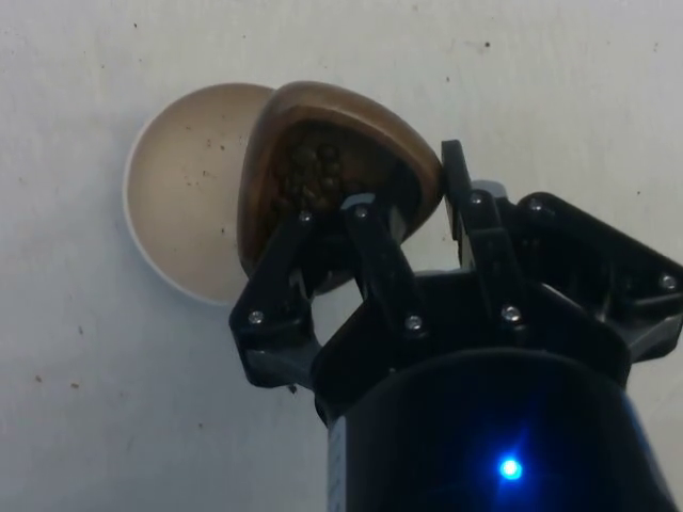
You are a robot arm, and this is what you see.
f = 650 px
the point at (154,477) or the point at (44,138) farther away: the point at (154,477)
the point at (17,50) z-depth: 35.6 cm
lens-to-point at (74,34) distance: 35.6 cm
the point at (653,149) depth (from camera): 40.9 cm
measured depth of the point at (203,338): 41.8 cm
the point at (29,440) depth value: 42.5 cm
